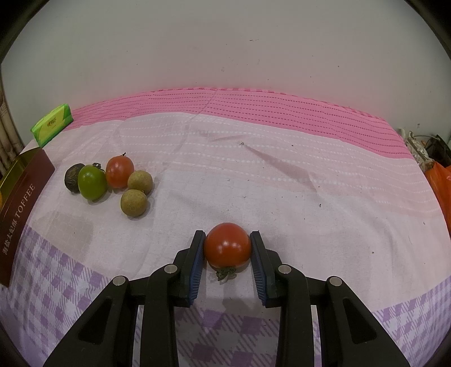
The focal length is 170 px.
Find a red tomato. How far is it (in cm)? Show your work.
Location: (227, 245)
Edges: (224, 222), (230, 268)
Size in pixels = sqrt((230 - 224)**2 + (268 - 222)**2) = 46 px
True size ~ 2.9 cm
Distance = focal length * true size / size in pixels = 170 * 2.9 / 46 = 10.7 cm
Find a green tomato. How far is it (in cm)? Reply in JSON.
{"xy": [92, 182], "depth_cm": 13.0}
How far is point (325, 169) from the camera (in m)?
0.175
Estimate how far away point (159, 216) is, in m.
0.135
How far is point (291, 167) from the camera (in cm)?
17.0
